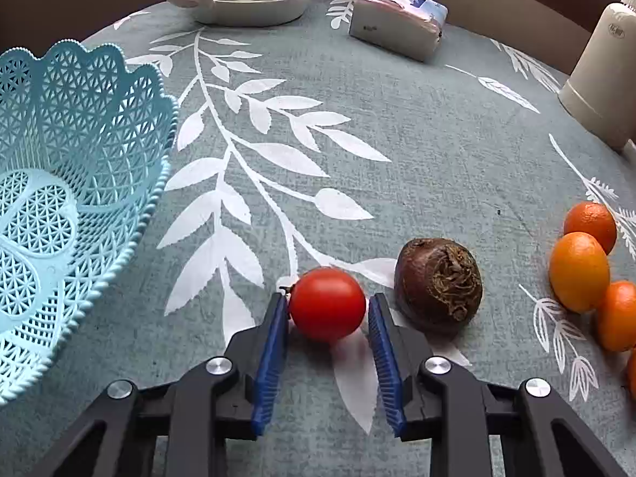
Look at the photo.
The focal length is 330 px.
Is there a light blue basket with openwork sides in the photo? Yes, on the left.
Who's farther from the camera here, the desk @ column 437, row 147 or the red tomato @ column 327, row 303? The desk.
is the red tomato @ column 327, row 303 over 6 centimetres wide
True or false? False
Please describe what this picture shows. A two-fingered gripper is positioned around a small red tomato on a leaf-patterned cloth, with a light blue lattice basket, a round dark brown item and several orange fruits nearby.
